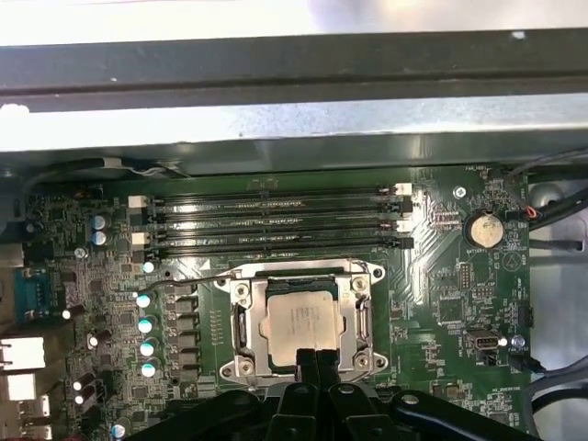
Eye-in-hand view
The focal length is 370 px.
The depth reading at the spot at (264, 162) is nineteen centimetres.
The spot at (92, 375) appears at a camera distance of twenty-two centimetres.
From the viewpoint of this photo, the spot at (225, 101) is seven centimetres away.
